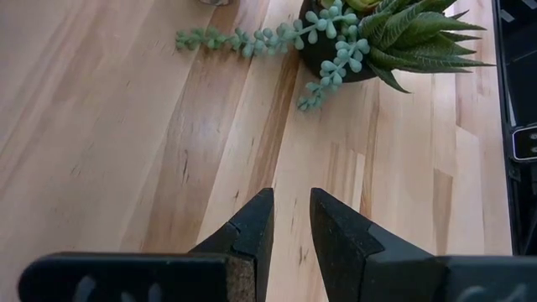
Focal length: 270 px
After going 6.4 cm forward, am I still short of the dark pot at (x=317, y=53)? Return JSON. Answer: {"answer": true}
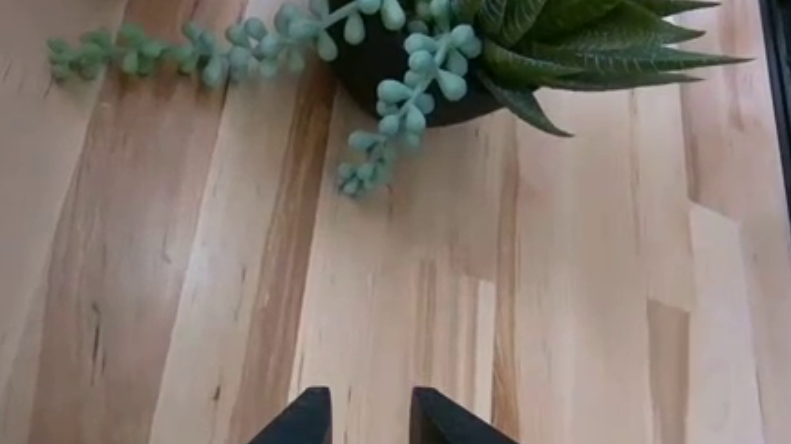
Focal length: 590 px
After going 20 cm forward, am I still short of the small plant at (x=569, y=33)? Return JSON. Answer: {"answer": false}
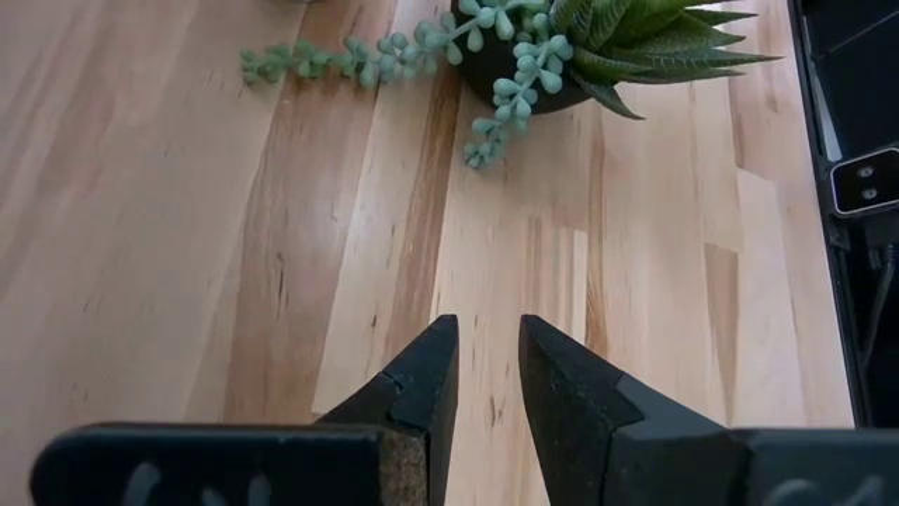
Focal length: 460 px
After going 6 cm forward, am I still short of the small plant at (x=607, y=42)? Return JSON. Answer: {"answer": true}
